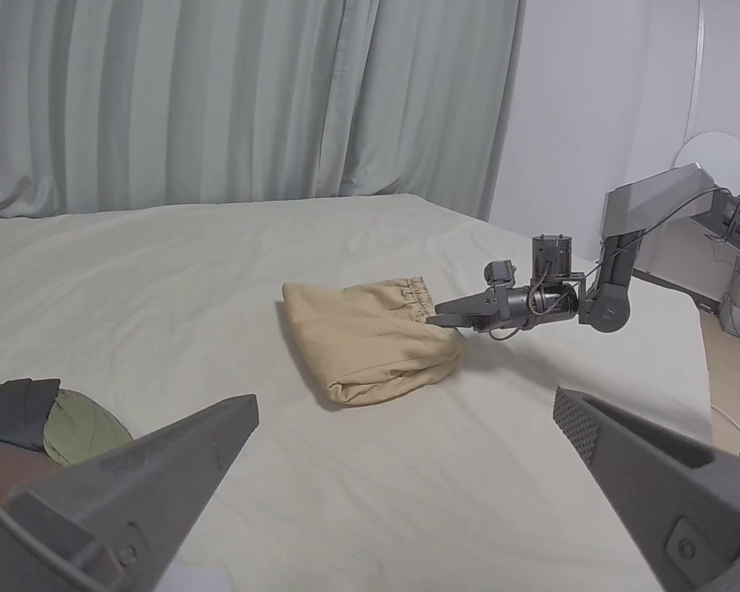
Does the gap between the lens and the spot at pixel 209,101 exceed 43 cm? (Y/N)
Y
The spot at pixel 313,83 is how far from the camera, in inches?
44.1 in
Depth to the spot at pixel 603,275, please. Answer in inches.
13.8 in
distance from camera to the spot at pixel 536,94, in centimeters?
165.5 cm
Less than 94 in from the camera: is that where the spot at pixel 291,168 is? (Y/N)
Y
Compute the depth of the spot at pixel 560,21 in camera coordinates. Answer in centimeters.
135.1 cm
